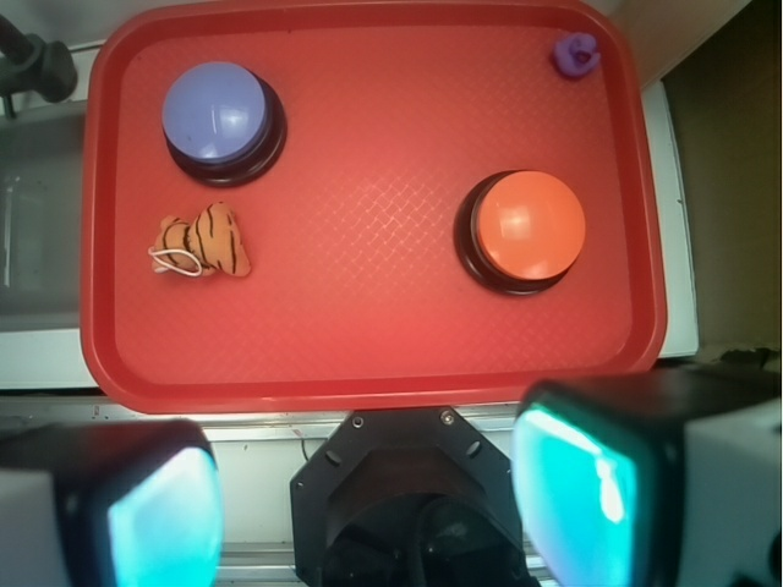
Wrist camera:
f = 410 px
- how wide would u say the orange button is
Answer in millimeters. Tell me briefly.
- Maybe 71 mm.
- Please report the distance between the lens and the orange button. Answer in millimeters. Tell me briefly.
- Around 260 mm.
